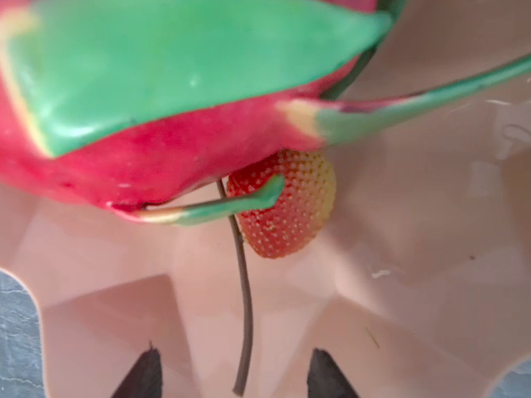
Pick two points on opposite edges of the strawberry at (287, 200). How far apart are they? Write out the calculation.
Actual size ~ 3.4 cm
Opposite edges: (239, 223), (335, 179)
Size in pixels = sqrt((335 - 239)**2 + (223 - 179)**2) = 106 px
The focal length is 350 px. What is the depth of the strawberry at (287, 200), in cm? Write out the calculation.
Distance = focal length * actual size / size in pixels = 350 * 3.4 / 106 = 11.2 cm
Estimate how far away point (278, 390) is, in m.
0.121
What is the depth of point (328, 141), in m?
0.084
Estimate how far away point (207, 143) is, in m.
0.073
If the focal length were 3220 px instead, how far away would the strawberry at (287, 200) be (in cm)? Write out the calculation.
Distance = focal length * actual size / size in pixels = 3220 * 3.4 / 106 = 103.3 cm
